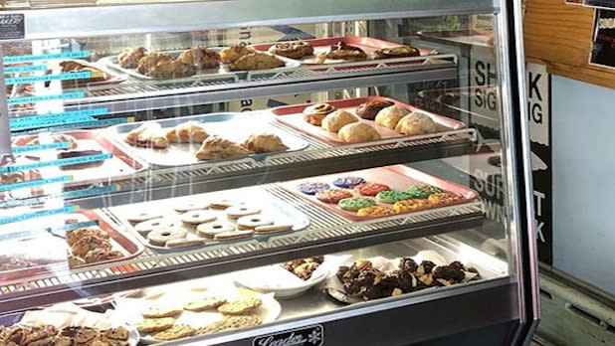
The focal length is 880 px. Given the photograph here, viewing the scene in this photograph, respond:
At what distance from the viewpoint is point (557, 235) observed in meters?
3.35

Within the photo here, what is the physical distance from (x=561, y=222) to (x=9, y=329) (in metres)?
2.09

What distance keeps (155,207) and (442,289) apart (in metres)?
0.79

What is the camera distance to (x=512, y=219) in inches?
91.7

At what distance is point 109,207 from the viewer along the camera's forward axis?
2062 millimetres

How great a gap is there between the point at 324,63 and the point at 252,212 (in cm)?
44

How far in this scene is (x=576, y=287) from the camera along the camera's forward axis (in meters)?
3.17

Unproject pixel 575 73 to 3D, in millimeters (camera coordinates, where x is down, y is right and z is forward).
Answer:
(-350, 938, 3068)

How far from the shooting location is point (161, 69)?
2088 millimetres

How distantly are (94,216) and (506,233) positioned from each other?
1.09 metres

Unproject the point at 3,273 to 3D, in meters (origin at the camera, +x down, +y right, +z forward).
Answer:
(0.23, -0.68, 1.96)

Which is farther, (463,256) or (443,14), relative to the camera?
(463,256)

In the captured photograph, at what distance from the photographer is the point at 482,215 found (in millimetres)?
2432

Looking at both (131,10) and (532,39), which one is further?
(532,39)

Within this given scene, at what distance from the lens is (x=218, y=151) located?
2199mm

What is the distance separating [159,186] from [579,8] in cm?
169

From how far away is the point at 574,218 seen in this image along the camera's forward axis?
326 cm

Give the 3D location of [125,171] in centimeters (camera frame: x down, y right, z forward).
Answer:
(0, -43, 208)

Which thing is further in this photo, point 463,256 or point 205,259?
point 463,256

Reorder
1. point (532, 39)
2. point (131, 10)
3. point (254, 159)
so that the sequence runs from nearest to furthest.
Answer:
point (131, 10)
point (254, 159)
point (532, 39)

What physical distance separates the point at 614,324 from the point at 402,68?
126 cm

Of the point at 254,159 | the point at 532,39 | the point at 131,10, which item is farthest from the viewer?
the point at 532,39

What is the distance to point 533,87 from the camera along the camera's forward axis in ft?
10.9
